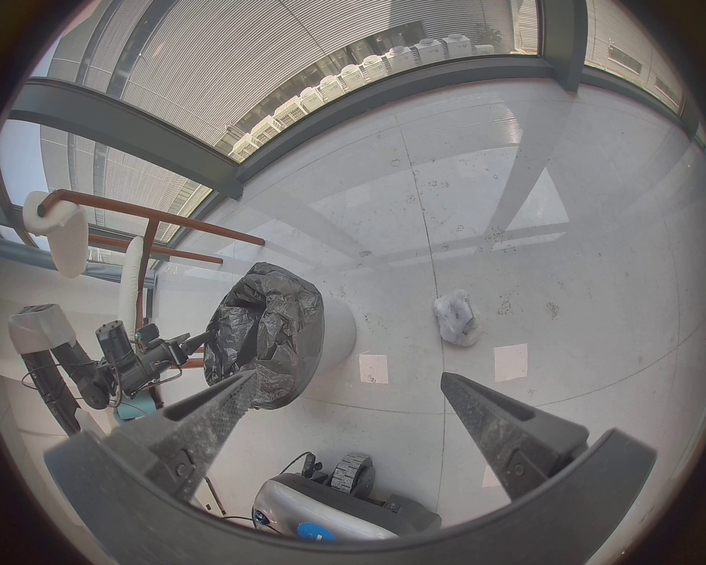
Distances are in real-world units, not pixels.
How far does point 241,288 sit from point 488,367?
517mm

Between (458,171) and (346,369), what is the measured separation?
0.588 metres

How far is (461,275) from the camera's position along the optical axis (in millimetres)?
382

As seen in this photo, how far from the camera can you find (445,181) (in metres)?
0.417

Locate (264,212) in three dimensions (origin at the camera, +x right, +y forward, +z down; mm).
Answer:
(-361, 721, -293)

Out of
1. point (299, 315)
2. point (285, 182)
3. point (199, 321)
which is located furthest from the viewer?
point (199, 321)

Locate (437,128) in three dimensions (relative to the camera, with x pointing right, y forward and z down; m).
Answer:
(0.251, 0.437, -0.456)

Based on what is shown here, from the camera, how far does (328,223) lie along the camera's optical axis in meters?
0.560

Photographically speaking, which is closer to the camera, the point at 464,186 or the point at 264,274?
the point at 264,274

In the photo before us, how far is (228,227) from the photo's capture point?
860 millimetres

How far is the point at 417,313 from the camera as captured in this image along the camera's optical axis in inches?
16.37

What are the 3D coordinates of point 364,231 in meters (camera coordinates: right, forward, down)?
(0.034, 0.503, -0.138)

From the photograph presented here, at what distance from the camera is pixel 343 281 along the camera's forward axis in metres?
0.511

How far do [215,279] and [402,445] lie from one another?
104.0cm

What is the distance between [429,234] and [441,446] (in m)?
0.509

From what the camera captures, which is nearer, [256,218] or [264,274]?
[264,274]

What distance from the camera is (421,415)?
1.231ft

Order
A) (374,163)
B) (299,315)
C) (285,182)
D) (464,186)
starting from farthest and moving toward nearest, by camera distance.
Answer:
(285,182) > (374,163) > (464,186) > (299,315)

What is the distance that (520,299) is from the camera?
0.317 m

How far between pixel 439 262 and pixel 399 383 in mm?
294

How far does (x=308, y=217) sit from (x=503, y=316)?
1.979ft

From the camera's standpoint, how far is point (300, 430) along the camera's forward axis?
0.519 metres

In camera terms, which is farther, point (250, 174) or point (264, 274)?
point (250, 174)
